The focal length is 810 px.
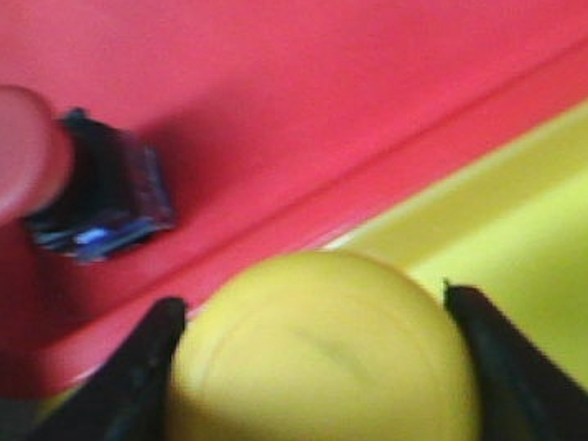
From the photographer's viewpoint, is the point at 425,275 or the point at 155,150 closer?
the point at 425,275

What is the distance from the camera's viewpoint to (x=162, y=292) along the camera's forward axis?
9.67 inches

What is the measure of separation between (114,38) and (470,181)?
148 millimetres

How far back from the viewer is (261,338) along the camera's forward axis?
92 mm

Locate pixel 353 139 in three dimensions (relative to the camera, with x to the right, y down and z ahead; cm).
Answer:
(2.0, -2.7, 26.6)

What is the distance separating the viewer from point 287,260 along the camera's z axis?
0.098 metres

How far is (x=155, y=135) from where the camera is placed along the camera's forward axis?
0.288 metres

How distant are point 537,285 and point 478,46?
78 millimetres

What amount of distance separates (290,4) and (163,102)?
5.8 centimetres

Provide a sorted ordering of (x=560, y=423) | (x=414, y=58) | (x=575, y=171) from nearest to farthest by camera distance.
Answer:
(x=560, y=423) < (x=575, y=171) < (x=414, y=58)

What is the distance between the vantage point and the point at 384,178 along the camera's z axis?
23.2 centimetres

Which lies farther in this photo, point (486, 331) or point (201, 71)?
point (201, 71)

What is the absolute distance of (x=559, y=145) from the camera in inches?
9.07

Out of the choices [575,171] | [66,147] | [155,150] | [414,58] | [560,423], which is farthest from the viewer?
[155,150]

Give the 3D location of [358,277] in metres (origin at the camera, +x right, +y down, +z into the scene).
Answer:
(0.007, 0.006, 0.094)

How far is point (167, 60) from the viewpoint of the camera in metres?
0.293

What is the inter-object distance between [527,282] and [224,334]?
171 millimetres

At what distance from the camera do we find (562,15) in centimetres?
25.4

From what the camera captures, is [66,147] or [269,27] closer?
[66,147]

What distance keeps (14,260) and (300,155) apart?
104 millimetres

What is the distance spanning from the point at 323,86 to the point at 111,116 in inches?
3.16

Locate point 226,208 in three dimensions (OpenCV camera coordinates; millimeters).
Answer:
(-23, -4, 275)

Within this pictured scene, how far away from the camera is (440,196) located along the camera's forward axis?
23.3 cm
